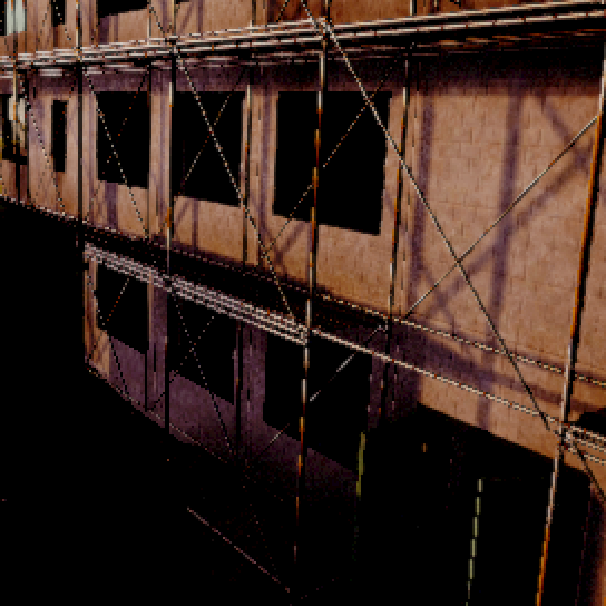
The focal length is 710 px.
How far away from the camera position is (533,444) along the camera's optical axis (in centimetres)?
900

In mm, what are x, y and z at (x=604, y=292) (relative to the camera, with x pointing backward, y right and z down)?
(-7967, 3555, -123)

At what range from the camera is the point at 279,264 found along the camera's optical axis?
1316 centimetres

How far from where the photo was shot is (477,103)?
30.1 ft

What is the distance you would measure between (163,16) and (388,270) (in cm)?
864

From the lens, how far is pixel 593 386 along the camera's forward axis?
26.9 ft

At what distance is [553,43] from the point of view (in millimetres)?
8191

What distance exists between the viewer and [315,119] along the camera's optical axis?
1379cm

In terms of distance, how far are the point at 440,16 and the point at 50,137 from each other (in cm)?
1689

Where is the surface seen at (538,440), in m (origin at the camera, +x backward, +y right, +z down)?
(-8.93, 3.06, 1.76)

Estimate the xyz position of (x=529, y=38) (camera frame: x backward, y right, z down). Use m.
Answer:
(-8.18, 2.73, -3.17)

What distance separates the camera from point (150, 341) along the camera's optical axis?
1770 centimetres

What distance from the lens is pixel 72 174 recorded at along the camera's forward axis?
20.7 m

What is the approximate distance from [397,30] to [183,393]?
35.2 feet

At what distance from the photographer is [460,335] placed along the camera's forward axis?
983 centimetres
